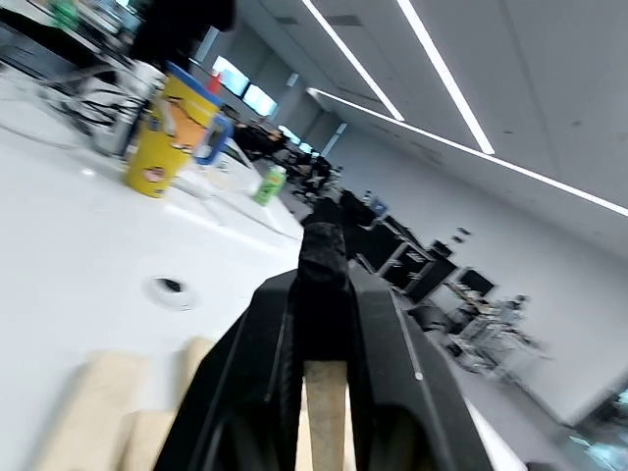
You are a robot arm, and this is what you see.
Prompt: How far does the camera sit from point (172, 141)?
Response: Its depth is about 49.3 centimetres.

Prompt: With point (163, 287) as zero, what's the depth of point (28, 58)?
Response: By about 31.3 centimetres.

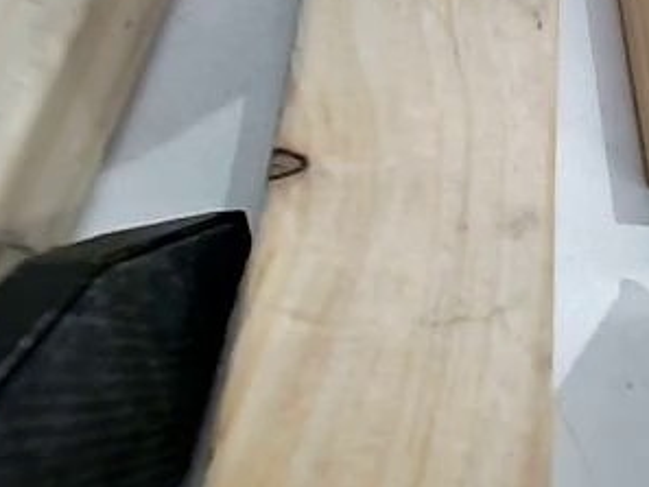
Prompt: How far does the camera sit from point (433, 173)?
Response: Its depth is about 8.6 centimetres.

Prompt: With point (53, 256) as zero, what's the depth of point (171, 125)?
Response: By about 3.4 centimetres.

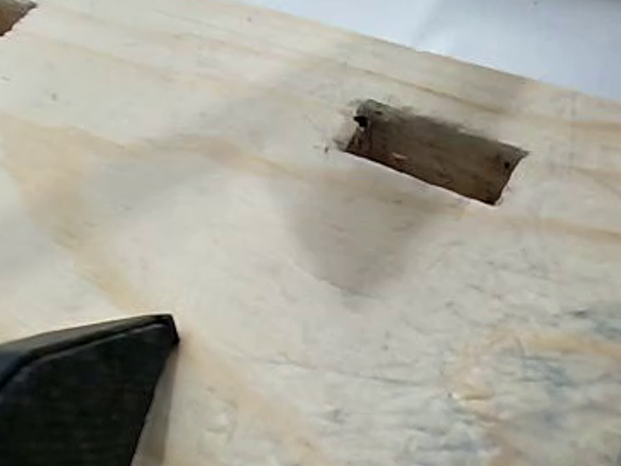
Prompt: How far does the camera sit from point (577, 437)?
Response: Its depth is about 6.9 centimetres.

